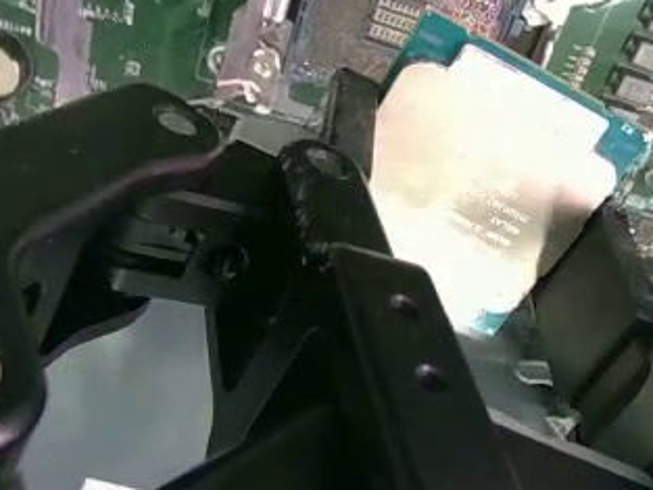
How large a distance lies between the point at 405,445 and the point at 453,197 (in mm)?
79

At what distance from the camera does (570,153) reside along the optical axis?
139 millimetres

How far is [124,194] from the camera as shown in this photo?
0.304 feet

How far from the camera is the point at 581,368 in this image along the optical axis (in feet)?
0.430

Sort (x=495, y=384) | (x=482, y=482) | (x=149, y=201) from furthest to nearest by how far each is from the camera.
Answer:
(x=495, y=384) → (x=149, y=201) → (x=482, y=482)

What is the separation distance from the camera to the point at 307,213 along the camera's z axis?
10.0cm

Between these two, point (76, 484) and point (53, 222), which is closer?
point (53, 222)

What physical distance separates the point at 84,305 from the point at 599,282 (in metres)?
0.081

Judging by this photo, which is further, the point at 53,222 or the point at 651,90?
the point at 651,90

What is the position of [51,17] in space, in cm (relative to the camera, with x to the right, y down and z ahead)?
(-6.0, -5.0, 18.8)

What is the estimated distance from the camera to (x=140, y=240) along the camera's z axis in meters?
0.105

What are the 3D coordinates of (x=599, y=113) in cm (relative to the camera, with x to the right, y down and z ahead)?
(4.6, -2.2, 13.5)

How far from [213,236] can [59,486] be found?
0.383 feet

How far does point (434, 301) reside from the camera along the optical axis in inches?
3.52

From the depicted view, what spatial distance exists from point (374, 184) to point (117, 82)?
0.467ft

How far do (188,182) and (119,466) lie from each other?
12.5 centimetres

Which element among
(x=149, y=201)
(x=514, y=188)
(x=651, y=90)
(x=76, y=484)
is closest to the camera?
(x=149, y=201)

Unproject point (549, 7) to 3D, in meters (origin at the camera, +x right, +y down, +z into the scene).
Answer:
(0.062, -0.066, 0.222)

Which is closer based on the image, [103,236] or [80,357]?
[103,236]

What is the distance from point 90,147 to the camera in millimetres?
94

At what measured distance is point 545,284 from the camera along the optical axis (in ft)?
0.495

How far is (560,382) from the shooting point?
13.6 centimetres

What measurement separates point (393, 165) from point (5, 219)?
0.074 metres
